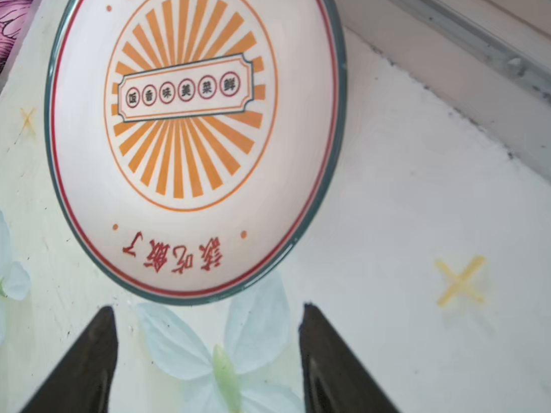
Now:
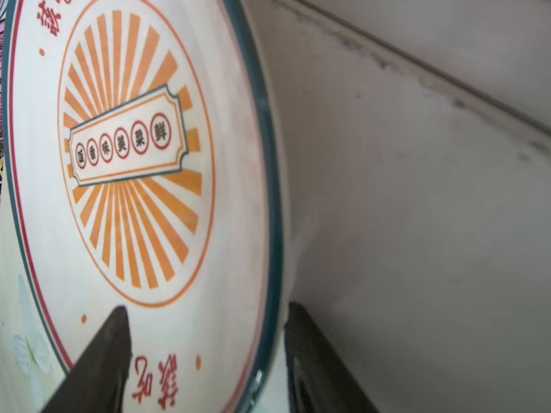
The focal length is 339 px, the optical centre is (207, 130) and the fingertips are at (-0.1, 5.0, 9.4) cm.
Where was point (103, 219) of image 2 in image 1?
[150, 147]
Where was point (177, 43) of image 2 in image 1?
[260, 27]
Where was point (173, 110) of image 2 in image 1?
[245, 70]
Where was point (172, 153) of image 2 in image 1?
[238, 99]
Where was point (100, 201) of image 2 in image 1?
[149, 133]
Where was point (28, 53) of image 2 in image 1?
[95, 6]
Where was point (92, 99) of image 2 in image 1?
[158, 54]
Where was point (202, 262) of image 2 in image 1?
[252, 173]
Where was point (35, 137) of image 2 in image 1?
[81, 77]
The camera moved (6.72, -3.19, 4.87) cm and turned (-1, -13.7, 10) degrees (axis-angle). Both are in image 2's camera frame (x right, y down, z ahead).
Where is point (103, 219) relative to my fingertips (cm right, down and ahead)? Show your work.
Same point in image 1: (150, 147)
Lens distortion: small
Without the rotation = (150, 147) rotated by (1, 13.7, -10) degrees = (234, 143)
Parallax in x = 234 - 103 = 131 px
Pixels from centre = 234 - 207 = 27 px
Depth = (focal length · move right - pixels from centre · move ahead) / parallax = (339 · 6.72 - 27 · 4.87) / 131 = (2278.08 - 131.49) / 131 = 2146.59 / 131 = 16.4 cm
Right of the camera ≈ -5.0 cm
Down from the camera ≈ 4.0 cm
From the fingertips = (right, down, depth) - fingertips = (-5.0, 4.0, 16.4) - (-0.1, 5.0, 9.4) = (-4.9, -1.0, 7.0) cm
Would closing now pinch that exact spot? no
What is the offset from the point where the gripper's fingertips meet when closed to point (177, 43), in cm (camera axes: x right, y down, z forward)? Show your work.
Same point in image 1: (260, 27)
Lens distortion: small
Without the rotation = (260, 27) rotated by (1, 13.7, -10) degrees = (327, -2)
Parallax in x = 327 - 177 = 150 px
Pixels from centre = 327 - 207 = 120 px
Depth = (focal length · move right - pixels from centre · move ahead) / parallax = (339 · 6.72 - 120 · 4.87) / 150 = (2278.08 - 584.4) / 150 = 1693.68 / 150 = 11.3 cm
Right of the camera ≈ -1.0 cm
Down from the camera ≈ -2.7 cm
From the fingertips = (right, down, depth) - fingertips = (-1.0, -2.7, 11.3) - (-0.1, 5.0, 9.4) = (-0.9, -7.7, 1.9) cm
Would closing now pinch that exact spot? no
